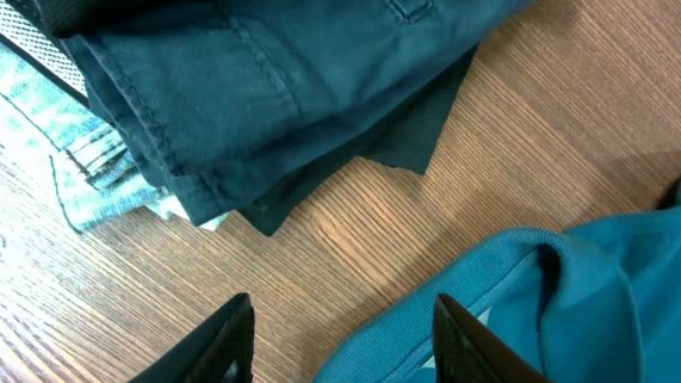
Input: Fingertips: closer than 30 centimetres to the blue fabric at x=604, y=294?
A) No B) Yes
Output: B) Yes
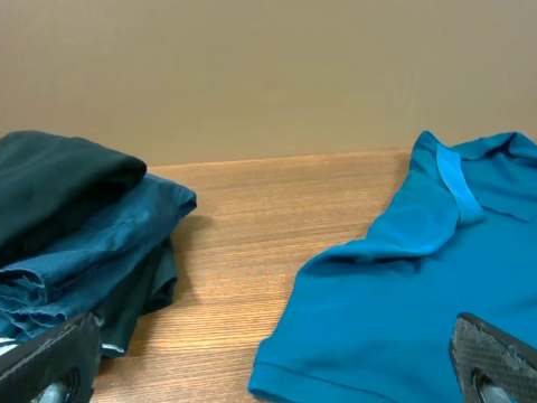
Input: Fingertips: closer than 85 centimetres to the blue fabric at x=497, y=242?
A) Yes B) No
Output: A) Yes
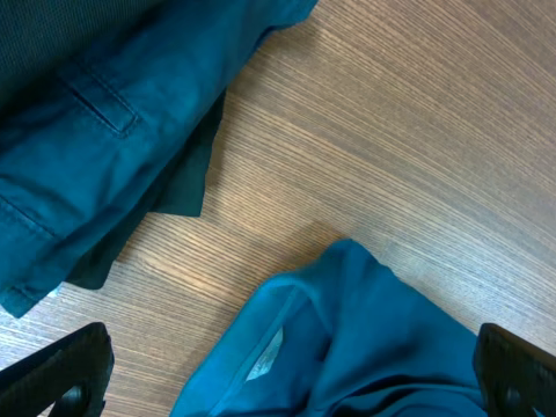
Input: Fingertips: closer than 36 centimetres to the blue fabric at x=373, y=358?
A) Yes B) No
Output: A) Yes
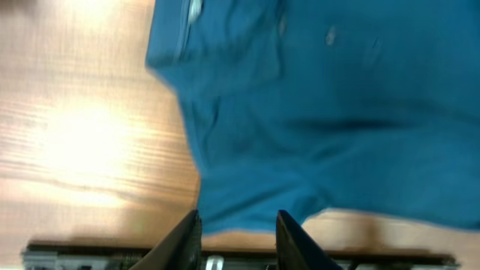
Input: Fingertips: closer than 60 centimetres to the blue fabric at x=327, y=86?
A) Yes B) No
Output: A) Yes
